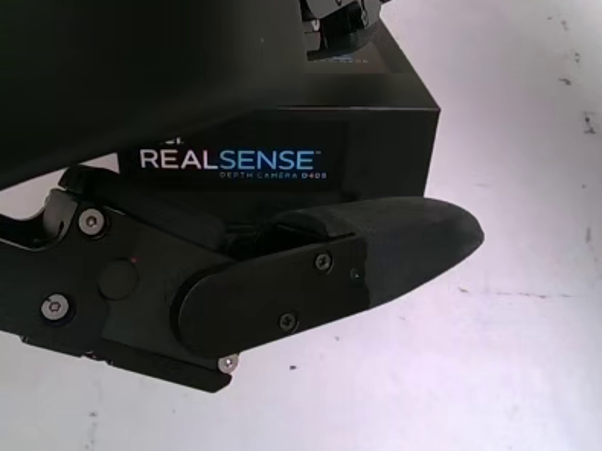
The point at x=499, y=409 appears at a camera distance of 195 millimetres.
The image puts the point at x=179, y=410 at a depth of 183 millimetres.
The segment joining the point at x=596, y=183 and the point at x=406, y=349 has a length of 101 millimetres.
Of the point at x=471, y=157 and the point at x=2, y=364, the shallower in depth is the point at x=2, y=364.
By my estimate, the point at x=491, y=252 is 216 millimetres from the camera.
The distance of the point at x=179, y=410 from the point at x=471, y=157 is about 140 millimetres.
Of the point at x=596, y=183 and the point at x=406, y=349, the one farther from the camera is the point at x=596, y=183.
